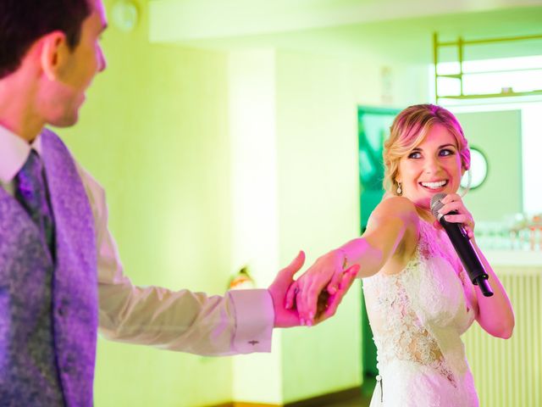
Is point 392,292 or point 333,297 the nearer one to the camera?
point 333,297

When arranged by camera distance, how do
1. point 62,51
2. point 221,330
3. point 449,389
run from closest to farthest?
1. point 62,51
2. point 221,330
3. point 449,389

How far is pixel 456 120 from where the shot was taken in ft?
8.69

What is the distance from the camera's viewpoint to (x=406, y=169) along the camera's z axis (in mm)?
2600

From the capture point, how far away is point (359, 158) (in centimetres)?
743

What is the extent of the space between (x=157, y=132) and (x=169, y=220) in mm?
598

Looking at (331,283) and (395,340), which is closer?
(331,283)

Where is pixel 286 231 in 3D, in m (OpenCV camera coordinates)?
(0.11, 0.21, 6.41)

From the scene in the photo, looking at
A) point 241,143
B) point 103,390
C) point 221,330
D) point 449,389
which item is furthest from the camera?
point 241,143

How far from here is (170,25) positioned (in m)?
5.80

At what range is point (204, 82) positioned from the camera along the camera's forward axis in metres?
6.27

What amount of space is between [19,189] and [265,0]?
4.34 m

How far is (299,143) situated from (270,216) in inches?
23.8

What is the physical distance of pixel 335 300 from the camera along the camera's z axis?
1856mm

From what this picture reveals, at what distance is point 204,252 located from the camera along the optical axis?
6.24 metres

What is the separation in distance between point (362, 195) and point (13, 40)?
628cm

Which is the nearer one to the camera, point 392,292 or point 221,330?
point 221,330

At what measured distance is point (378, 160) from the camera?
25.0 ft

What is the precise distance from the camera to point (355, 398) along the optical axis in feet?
22.9

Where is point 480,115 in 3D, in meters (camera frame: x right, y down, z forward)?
(1.83, -0.77, 7.67)

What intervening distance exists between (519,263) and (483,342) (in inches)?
22.2

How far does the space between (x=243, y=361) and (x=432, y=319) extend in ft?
13.6

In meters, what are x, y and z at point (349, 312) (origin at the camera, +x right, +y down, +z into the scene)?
(0.63, 0.87, 7.02)
